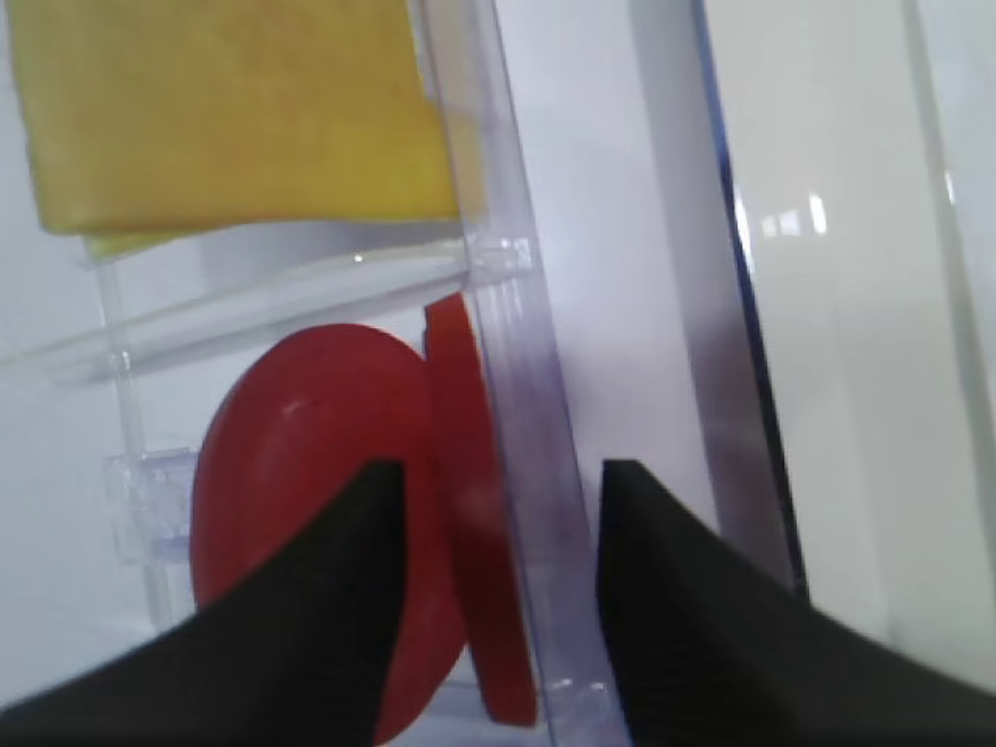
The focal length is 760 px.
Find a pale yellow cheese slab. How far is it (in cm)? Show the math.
Location: (234, 111)
Edges: (24, 119), (439, 119)
Size in the image = 439 - 24 = 415 px
Physical size ≈ 8.0 cm
Depth = focal length · physical size / size in the image = 760 · 8.0 / 415 = 14.7 cm
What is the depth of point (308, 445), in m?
0.15
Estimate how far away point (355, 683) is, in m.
0.09
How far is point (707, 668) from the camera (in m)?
0.07
